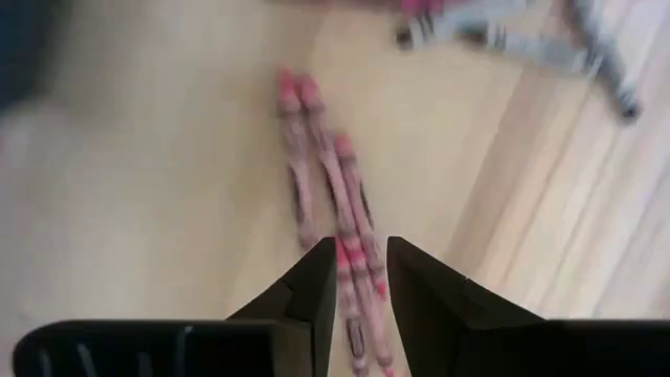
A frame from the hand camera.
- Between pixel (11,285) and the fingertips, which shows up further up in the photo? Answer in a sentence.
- In the photo, the fingertips appear further up.
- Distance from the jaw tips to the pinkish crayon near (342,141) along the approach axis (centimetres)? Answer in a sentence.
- The approach-axis offset between the TCP and the pinkish crayon near (342,141) is 5.9 cm.
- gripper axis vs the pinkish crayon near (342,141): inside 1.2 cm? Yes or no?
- No.
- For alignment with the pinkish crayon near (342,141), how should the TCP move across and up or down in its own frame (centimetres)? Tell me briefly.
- Go 0.6 cm to the left and 2.2 cm up.
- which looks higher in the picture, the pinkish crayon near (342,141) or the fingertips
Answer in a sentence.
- In the picture, the pinkish crayon near (342,141) appears higher than the fingertips.
